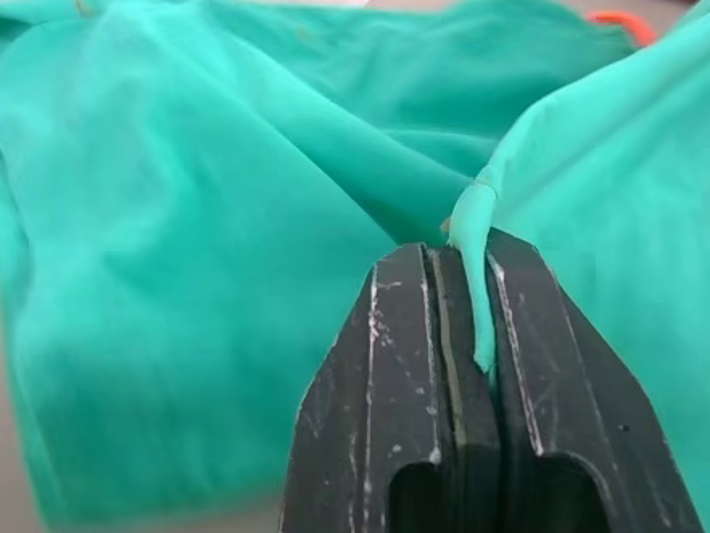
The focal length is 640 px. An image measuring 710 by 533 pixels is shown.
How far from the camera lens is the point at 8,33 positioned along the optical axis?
0.821ft

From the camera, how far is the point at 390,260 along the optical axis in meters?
0.077

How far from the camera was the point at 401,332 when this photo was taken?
2.64 inches

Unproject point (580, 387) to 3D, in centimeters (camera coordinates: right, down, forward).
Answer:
(2.2, 1.2, 6.0)

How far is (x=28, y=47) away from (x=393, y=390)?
23.1 cm

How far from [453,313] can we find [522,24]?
10.34 inches

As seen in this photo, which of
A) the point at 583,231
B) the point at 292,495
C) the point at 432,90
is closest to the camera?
the point at 292,495

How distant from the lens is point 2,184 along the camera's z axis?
209mm

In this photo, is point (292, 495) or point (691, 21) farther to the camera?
point (691, 21)

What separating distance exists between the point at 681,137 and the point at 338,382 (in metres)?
0.129

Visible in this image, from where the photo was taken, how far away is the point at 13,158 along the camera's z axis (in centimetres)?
20.3

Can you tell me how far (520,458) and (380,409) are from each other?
1.3cm

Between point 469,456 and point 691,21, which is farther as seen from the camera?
point 691,21

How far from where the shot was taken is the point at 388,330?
0.220 ft

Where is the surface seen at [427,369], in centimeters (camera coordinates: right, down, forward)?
(0.7, 1.0, 6.3)

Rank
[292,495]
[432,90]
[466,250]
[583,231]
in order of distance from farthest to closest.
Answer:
[432,90] > [583,231] > [466,250] > [292,495]

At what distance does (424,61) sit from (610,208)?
147mm

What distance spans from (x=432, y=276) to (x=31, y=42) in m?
0.220

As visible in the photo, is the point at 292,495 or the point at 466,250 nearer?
the point at 292,495

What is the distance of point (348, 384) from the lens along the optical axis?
6.3 cm

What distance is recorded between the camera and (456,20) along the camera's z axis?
29.0 cm

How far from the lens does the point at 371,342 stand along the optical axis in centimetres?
6.6

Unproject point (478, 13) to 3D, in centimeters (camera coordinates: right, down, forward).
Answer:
(5.9, -12.1, 29.3)
